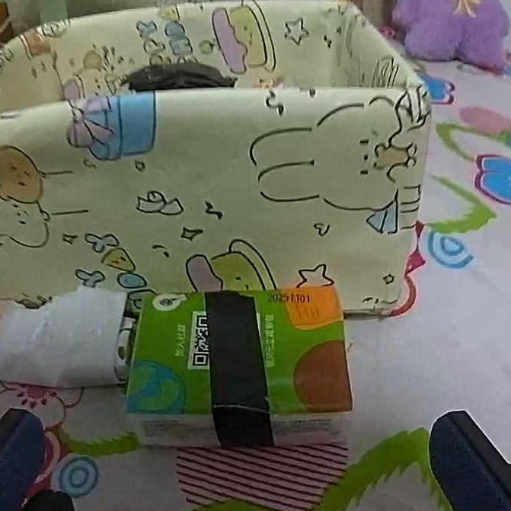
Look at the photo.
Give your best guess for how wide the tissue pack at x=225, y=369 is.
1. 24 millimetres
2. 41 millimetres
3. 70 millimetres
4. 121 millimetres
3. 70 millimetres
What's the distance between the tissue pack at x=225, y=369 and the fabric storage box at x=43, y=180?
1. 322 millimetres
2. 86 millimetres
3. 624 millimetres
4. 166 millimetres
2. 86 millimetres
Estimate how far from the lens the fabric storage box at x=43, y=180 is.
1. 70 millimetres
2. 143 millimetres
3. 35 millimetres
2. 143 millimetres
